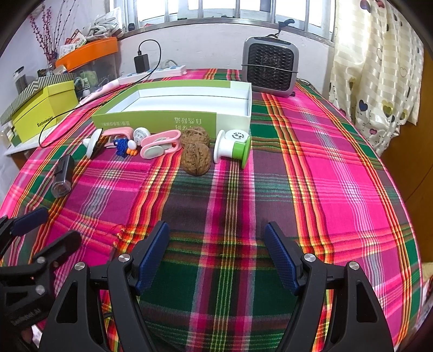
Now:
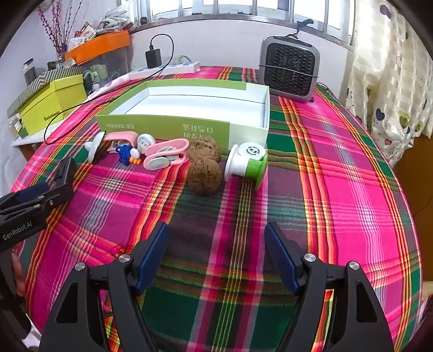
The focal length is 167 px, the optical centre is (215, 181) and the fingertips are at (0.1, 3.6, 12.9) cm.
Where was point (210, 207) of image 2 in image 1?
[202, 185]
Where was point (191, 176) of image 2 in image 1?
[184, 157]
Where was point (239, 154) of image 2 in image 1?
[225, 138]
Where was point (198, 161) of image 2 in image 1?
[190, 145]
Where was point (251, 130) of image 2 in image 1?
[236, 120]
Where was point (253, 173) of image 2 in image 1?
[239, 154]
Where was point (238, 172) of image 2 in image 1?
[225, 153]
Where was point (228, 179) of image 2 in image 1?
[217, 160]
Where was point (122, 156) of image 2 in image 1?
[120, 149]
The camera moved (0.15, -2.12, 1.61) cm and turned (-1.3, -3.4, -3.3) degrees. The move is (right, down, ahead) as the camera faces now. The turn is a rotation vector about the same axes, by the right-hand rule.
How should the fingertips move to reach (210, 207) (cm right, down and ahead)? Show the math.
Same point in image 1: (202, 185)
Lens distortion: small
With the camera's turn undone = (202, 185) rotated by (1.3, 3.4, 3.3) degrees = (212, 181)
Shift in y = 181 - 207 = -26 px
Pixels from centre = 181 - 181 = 0 px
Depth = (focal length * move down - pixels from centre * move ahead) / shift = (167 * (-2.12) - 0 * 1.61) / (-26) = (-354.04 - 0) / (-26) = -354.04 / (-26) = 13.6 cm
Right of the camera = (x - centre x) * depth / focal length = (210 - 215) * 13.6 / 167 = -0.4 cm
Down from the camera = (y - centre y) * depth / focal length = (207 - 181) * 13.6 / 167 = 2.1 cm
Offset = (right, down, depth) - fingertips = (-0.4, 2.1, 13.6) - (0.1, 3.6, 12.9) = (-0.5, -1.5, 0.7) cm
Would the fingertips close on that exact spot? maybe
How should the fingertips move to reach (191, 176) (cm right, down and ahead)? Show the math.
Same point in image 1: (184, 157)
Lens distortion: small
With the camera's turn undone = (184, 157) rotated by (1.3, 3.4, 3.3) degrees = (196, 152)
Shift in y = 152 - 176 = -24 px
Pixels from centre = 152 - 181 = -29 px
Depth = (focal length * move down - pixels from centre * move ahead) / shift = (167 * (-2.12) - (-29) * 1.61) / (-24) = (-354.04 - (-46.69)) / (-24) = -307.35 / (-24) = 12.8 cm
Right of the camera = (x - centre x) * depth / focal length = (191 - 215) * 12.8 / 167 = -1.8 cm
Down from the camera = (y - centre y) * depth / focal length = (176 - 181) * 12.8 / 167 = -0.4 cm
Offset = (right, down, depth) - fingertips = (-1.8, -0.4, 12.8) - (0.1, 3.6, 12.9) = (-1.9, -4.0, -0.1) cm
Would the fingertips close on that exact spot? no
